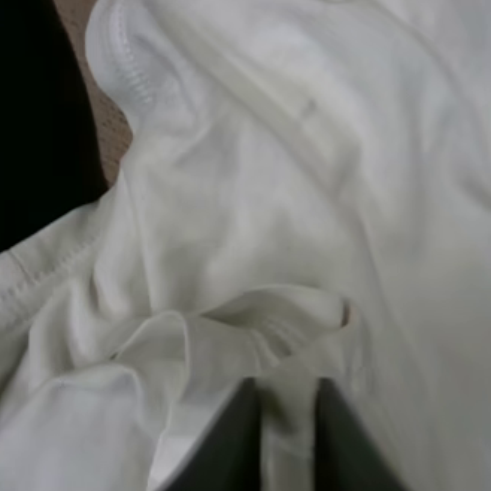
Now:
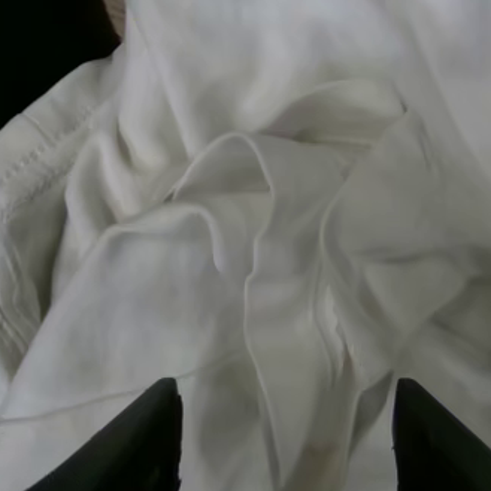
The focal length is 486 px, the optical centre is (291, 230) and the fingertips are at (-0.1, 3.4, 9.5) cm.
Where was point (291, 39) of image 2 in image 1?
[258, 220]
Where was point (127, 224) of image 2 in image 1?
[70, 376]
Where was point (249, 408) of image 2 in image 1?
out of view
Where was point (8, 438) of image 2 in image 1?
out of view
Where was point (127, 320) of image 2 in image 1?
[52, 465]
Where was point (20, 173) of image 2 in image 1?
out of view
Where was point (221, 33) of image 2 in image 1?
[199, 208]
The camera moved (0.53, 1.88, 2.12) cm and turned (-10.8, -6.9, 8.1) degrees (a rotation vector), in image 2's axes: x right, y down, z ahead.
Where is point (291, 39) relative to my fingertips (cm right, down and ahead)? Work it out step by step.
Match in image 1: (258, 220)
Lens distortion: small
With the camera's turn undone = (258, 220) rotated by (10.8, 6.9, -8.1) degrees = (309, 128)
Parallax in y = 128 - 39 = 89 px
Pixels from centre = 128 - 230 = -102 px
Depth = (focal length * move down - pixels from centre * move ahead) / parallax = (486 * 1.88 - (-102) * 2.12) / 89 = (913.68 - (-216.24)) / 89 = 1129.92 / 89 = 12.7 cm
Right of the camera = (x - centre x) * depth / focal length = (291 - 291) * 12.7 / 486 = 0.0 cm
Down from the camera = (y - centre y) * depth / focal length = (39 - 230) * 12.7 / 486 = -5.0 cm
From the fingertips = (right, down, depth) - fingertips = (0.0, -5.0, 12.7) - (-0.1, 3.4, 9.5) = (0.1, -8.4, 3.2) cm
Would closing now pinch that exact spot? no
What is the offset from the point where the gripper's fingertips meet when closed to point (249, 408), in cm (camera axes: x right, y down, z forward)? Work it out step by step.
Match in image 1: out of view, so can't triangulate
Depth: about 11.9 cm
Right of the camera = (x - centre x) * depth / focal length = (249 - 291) * 11.9 / 486 = -1.0 cm
Down from the camera = (y - centre y) * depth / focal length = (408 - 230) * 11.9 / 486 = 4.4 cm
From the fingertips = (right, down, depth) - fingertips = (-1.0, 4.4, 11.9) - (-0.1, 3.4, 9.5) = (-0.9, 1.0, 2.4) cm
Would closing now pinch that exact spot? no
